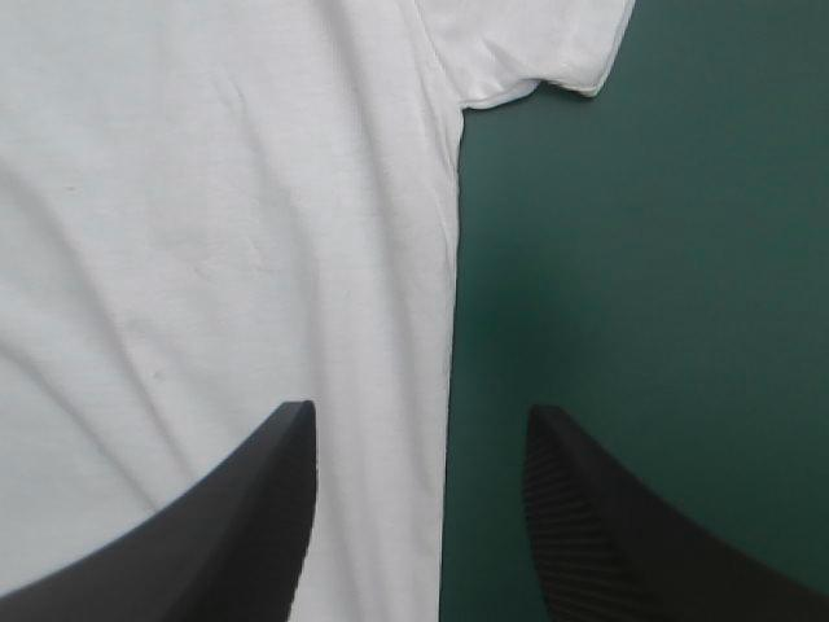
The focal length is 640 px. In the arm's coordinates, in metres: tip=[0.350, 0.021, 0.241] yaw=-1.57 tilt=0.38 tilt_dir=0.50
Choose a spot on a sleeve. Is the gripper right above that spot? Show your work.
Sleeve: at (496, 46)
Going straight down, the gripper lands at: (483, 345)
Error right in the picture ≈ 0.002 m
Error up in the picture ≈ 0.127 m
Picture right, in the arm's axes = (cos(yaw), sin(yaw)) = (cos(-1.57), sin(-1.57)) = (0.001, -1.000)
Picture up, in the arm's axes = (-sin(yaw), cos(yaw)) = (1.000, 0.001)
Move = error right * picture right + error up * picture up = 0.002 * (0.001, -1.000) + 0.127 * (1.000, 0.001) = (0.127, -0.002) m
Goal = tip + move = (0.350, 0.021) + (0.127, -0.002) = (0.477, 0.019) m
Length of the move = sqrt(0.127^2 + (-0.002)^2) = 0.127 m
Lined up (within 0.02 m)? 0.127 >= 0.02, so no
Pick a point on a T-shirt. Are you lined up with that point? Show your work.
T-shirt: at (228, 174)
Going straight down, the gripper lands at: (483, 345)
Error right in the picture ≈ -0.113 m
Error up in the picture ≈ 0.072 m
Picture right, in the arm's axes = (cos(yaw), sin(yaw)) = (cos(-1.57), sin(-1.57)) = (0.001, -1.000)
Picture up, in the arm's axes = (-sin(yaw), cos(yaw)) = (1.000, 0.001)
Move = error right * picture right + error up * picture up = -0.113 * (0.001, -1.000) + 0.072 * (1.000, 0.001) = (0.072, 0.113) m
Goal = tip + move = (0.350, 0.021) + (0.072, 0.113) = (0.422, 0.134) m
Length of the move = sqrt(0.072^2 + 0.113^2) = 0.134 m
Lined up (within 0.02 m)? 0.134 >= 0.02, so no
